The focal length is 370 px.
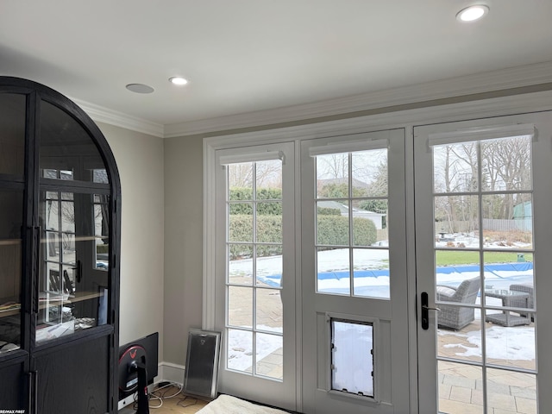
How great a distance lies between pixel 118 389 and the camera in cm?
256

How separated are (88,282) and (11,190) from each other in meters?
0.74

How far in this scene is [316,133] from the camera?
9.39 feet

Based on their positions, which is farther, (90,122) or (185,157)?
(185,157)

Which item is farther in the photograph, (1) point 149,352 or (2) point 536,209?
(1) point 149,352

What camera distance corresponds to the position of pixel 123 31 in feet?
5.70

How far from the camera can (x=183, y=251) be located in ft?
11.3

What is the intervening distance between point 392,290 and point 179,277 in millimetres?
1909

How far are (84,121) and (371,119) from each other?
189cm

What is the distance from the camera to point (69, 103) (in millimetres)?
2166

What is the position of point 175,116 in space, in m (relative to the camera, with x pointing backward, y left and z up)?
(-3.21, 0.87, 0.78)

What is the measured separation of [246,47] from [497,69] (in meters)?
1.51

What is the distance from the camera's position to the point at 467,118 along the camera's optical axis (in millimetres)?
2375

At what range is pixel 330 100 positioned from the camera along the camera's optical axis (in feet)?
9.05

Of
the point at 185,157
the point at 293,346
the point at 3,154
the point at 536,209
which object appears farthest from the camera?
the point at 185,157

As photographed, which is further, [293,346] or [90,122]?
[293,346]

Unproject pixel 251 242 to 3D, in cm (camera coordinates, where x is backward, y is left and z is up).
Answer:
(-313, 21, -30)

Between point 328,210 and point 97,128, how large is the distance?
5.52 ft

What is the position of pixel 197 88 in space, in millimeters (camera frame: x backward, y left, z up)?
(-2516, 529, 804)

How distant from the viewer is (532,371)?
2215 mm

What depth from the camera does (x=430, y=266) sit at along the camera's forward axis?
2465 millimetres

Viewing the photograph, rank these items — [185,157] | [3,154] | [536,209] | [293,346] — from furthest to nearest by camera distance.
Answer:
1. [185,157]
2. [293,346]
3. [536,209]
4. [3,154]

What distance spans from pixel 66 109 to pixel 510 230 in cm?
275
